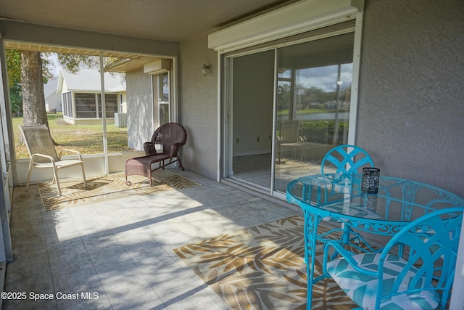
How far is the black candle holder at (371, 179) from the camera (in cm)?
213.7
